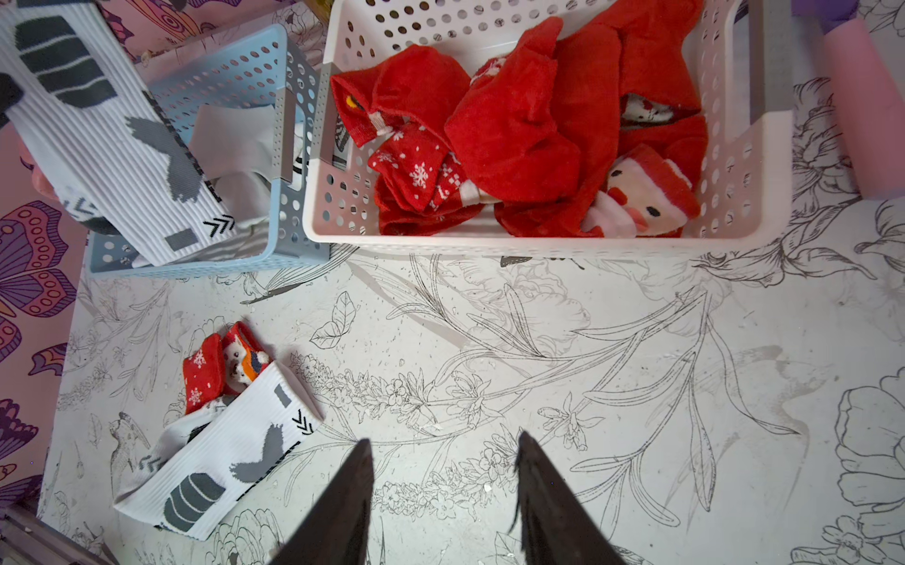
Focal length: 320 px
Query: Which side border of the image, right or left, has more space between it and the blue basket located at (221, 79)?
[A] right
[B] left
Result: A
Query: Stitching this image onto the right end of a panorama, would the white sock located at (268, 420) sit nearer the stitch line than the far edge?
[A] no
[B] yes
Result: B
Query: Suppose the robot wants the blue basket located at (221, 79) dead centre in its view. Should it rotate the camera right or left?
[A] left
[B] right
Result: A
